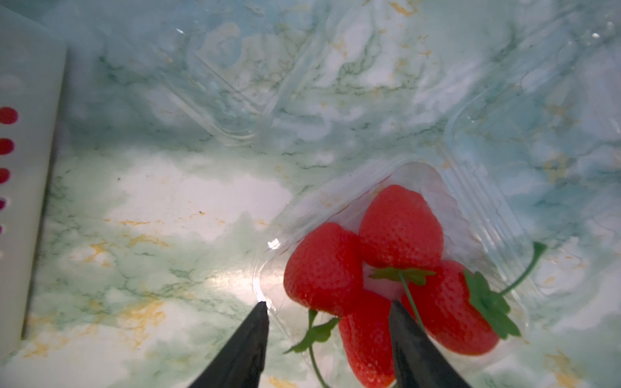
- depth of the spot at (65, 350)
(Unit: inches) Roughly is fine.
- About 6 inches.
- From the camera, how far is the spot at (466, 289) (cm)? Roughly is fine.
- I'd estimate 10 centimeters.
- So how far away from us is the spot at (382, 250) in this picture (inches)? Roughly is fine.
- I'd say 4 inches.
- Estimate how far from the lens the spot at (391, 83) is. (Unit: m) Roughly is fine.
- About 0.12 meters.
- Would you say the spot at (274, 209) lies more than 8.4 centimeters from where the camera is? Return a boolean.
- True
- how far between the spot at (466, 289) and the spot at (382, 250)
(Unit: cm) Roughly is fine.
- The distance is about 4 centimeters.
